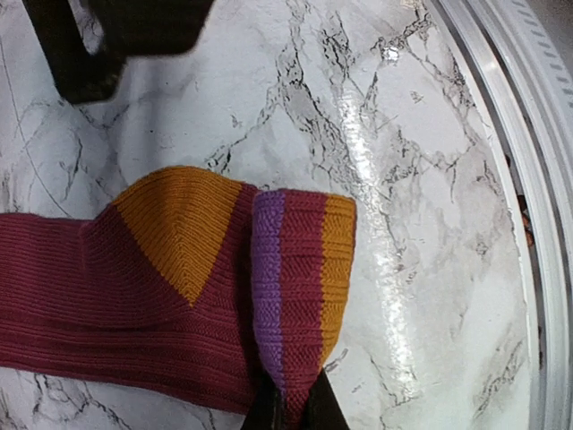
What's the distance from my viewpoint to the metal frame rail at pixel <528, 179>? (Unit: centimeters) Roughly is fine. 13cm
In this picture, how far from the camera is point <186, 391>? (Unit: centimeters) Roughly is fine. 10cm
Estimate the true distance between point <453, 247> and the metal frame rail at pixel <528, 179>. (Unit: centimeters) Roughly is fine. 7cm
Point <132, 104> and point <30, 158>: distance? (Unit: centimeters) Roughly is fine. 6cm
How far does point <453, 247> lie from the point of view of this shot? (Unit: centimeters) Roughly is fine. 12cm
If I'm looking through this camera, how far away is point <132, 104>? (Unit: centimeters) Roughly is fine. 12cm
